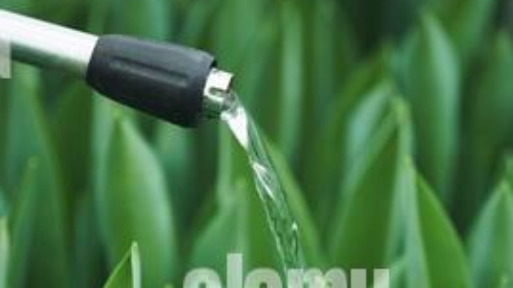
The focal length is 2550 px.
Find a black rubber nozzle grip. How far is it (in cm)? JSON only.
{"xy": [151, 77], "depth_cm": 111.5}
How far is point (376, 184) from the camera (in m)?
1.36
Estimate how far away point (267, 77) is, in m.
1.49
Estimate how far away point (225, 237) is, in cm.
130.9
